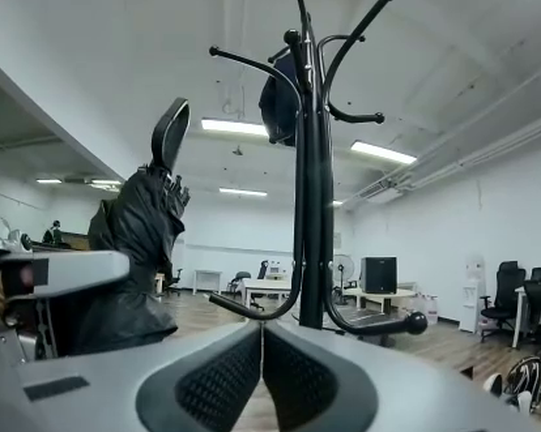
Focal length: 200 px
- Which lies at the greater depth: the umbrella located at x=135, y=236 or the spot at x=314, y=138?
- The spot at x=314, y=138.
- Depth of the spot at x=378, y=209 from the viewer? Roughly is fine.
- 519 cm.
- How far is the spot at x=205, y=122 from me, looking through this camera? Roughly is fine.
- 240 cm.
